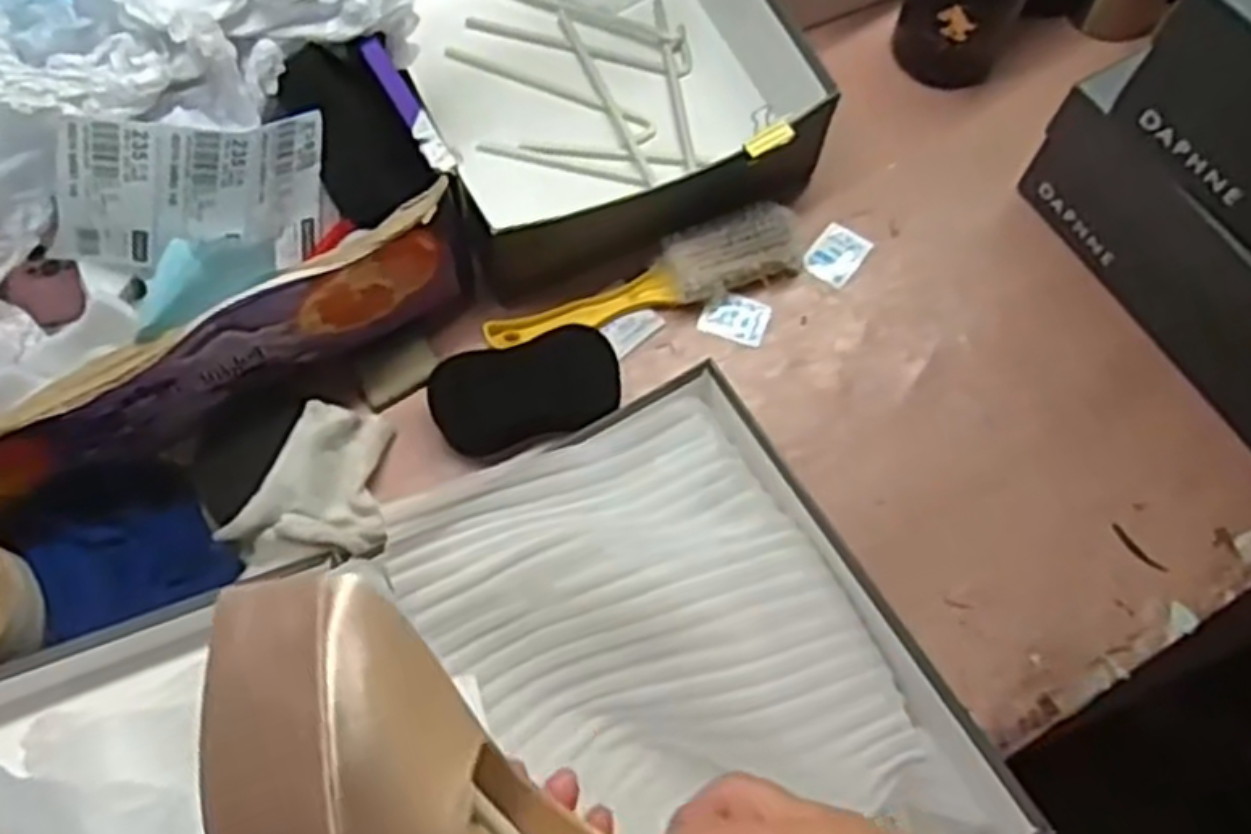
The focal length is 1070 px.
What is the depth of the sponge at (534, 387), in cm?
71.4
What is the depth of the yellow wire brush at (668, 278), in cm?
74.4
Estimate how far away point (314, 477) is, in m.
0.667
